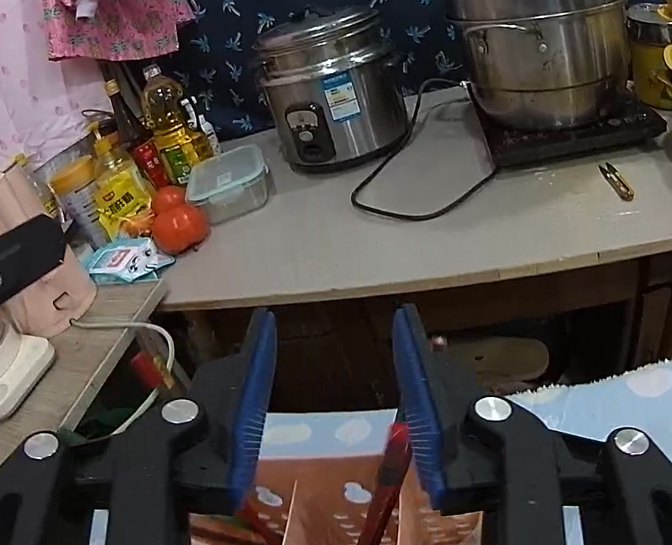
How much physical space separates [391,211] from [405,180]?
10.4 centimetres

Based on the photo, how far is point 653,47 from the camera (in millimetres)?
586

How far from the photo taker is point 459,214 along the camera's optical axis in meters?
0.60

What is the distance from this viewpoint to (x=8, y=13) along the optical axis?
713 millimetres

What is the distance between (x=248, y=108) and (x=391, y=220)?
0.66m

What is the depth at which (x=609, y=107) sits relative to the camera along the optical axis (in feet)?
1.89

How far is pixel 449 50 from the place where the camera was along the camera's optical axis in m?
0.93

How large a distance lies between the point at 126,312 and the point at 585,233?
1.937ft

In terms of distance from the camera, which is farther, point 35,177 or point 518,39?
point 35,177

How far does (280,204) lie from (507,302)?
40.1cm

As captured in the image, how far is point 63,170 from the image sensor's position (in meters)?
0.79

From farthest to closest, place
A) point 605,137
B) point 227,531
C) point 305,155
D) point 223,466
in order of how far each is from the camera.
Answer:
point 305,155
point 605,137
point 227,531
point 223,466

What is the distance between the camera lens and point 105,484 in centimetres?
7.0

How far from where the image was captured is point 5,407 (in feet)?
1.50

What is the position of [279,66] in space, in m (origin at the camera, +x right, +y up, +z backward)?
(-0.095, 0.339, -0.720)

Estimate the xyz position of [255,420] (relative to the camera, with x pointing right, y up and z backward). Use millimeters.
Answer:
(-17, -31, -94)

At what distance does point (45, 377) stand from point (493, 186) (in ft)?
2.18

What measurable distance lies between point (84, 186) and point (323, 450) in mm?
674

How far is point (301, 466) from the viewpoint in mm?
255

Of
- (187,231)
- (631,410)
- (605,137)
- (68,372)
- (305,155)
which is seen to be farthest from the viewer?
(305,155)

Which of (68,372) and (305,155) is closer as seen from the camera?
(68,372)

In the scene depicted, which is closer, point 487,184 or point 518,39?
point 518,39

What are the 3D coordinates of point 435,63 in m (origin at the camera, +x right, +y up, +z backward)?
(0.225, 0.461, -0.951)
